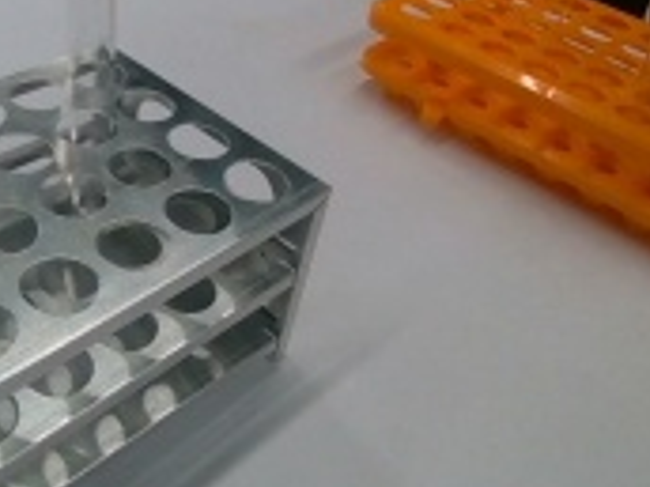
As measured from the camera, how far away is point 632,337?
336 millimetres

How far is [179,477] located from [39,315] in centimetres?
8.4

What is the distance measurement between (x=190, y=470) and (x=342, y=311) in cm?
9.0

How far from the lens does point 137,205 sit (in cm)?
21.3

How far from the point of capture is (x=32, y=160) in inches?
8.64

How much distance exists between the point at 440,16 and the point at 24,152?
0.251m

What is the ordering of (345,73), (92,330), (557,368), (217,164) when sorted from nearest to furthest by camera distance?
1. (92,330)
2. (217,164)
3. (557,368)
4. (345,73)

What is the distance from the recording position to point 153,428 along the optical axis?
236 mm

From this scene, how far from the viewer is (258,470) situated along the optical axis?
25.1 centimetres

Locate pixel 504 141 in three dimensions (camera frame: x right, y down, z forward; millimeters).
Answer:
(82, -48, 394)

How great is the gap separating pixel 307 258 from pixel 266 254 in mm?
15

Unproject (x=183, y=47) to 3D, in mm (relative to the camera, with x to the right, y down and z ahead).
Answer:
(-77, -106, 433)

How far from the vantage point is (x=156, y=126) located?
0.799 feet

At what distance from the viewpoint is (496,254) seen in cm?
35.6

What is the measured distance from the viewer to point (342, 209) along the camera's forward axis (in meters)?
0.357

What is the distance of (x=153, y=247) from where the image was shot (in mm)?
208

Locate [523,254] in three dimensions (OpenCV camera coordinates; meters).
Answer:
(0.082, 0.004, 0.360)

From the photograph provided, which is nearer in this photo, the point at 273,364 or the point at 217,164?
the point at 217,164

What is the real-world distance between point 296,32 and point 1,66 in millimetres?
173

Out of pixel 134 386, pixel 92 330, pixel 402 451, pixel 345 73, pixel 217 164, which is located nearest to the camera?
pixel 92 330

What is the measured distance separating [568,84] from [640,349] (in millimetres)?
121

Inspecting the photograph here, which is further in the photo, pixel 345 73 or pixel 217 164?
pixel 345 73

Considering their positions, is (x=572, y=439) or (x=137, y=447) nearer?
(x=137, y=447)
